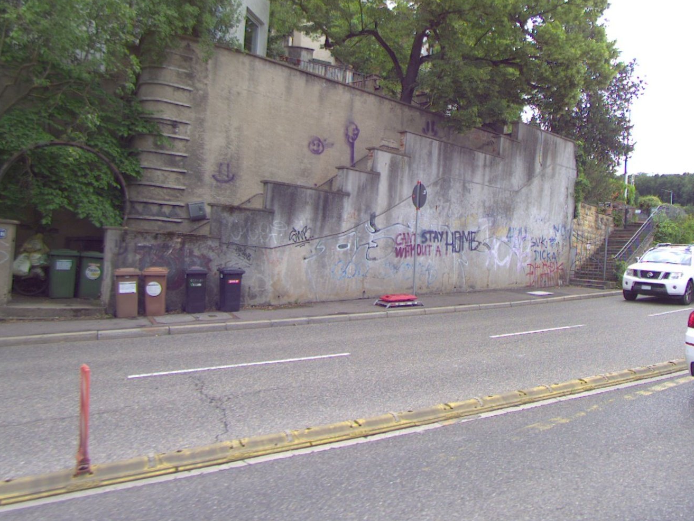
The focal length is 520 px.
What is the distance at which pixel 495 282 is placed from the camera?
17006mm

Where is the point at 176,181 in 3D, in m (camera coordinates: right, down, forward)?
(-4.15, -1.85, 12.84)

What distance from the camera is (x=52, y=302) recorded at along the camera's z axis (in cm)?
1018

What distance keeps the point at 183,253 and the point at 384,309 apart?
15.1ft

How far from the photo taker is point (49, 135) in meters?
10.7

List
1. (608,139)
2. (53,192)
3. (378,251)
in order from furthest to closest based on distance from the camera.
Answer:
(608,139) → (378,251) → (53,192)

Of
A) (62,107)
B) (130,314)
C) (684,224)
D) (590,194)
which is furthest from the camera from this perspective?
(684,224)

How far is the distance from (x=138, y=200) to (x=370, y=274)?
6.01m

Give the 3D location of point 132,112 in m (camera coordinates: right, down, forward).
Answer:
(-5.06, -3.37, 12.43)

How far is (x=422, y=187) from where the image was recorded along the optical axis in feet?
41.9

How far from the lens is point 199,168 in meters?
13.1

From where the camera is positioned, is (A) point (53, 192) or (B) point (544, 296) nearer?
(A) point (53, 192)

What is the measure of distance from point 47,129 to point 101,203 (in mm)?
1797

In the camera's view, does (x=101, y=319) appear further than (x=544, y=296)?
No

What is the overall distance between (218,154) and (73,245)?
4199 mm

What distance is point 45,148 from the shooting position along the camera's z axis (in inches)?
431

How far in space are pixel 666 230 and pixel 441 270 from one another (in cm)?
1483

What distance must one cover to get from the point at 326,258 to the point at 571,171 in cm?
1144

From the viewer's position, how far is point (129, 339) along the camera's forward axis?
8692 mm

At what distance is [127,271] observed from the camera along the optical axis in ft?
33.7

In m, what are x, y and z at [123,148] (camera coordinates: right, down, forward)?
(-5.43, -2.63, 12.87)

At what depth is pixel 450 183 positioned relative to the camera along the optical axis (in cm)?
1556

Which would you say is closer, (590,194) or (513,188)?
(513,188)
